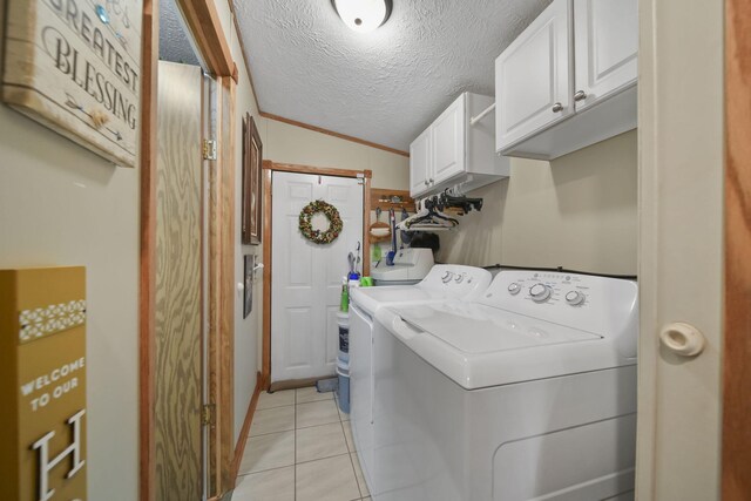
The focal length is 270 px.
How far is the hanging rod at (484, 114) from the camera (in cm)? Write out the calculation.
Edges: (469, 123), (495, 106)
Physical size ~ 18.8 cm
Apparent size = sqrt((495 - 469)**2 + (123 - 106)**2) = 31 px
Distance from the camera = focal length * physical size / apparent size = 270 * 18.8 / 31 = 163.7 cm
